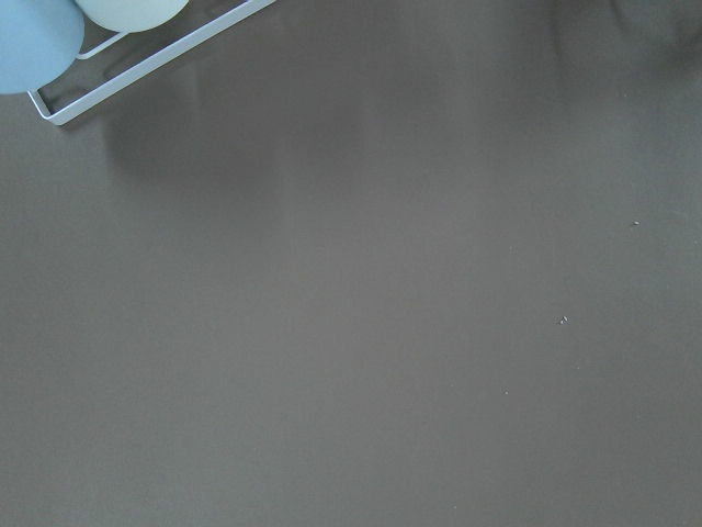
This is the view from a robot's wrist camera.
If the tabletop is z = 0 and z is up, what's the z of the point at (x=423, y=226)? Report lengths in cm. 0
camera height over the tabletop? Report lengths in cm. 35
